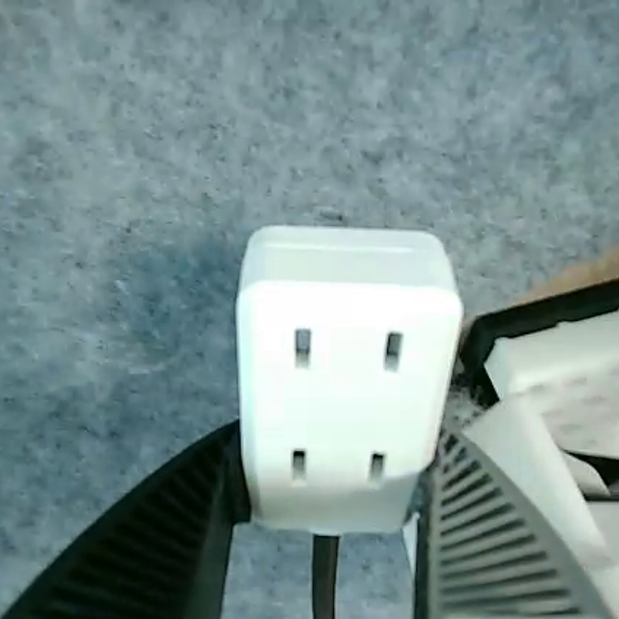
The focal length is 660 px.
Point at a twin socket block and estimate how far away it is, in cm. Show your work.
Position in the image: (346, 352)
Endpoints: (238, 377), (448, 386)
Span in pixels = √((448 − 238)² + (386 − 377)²) = 210 px
Physical span ≈ 3.4 cm
Distance = focal length × physical span ÷ span in pixels = 660 × 3.4 ÷ 210 = 10.7 cm
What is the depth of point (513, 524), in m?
0.099
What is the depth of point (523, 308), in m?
0.164
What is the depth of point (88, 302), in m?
0.157
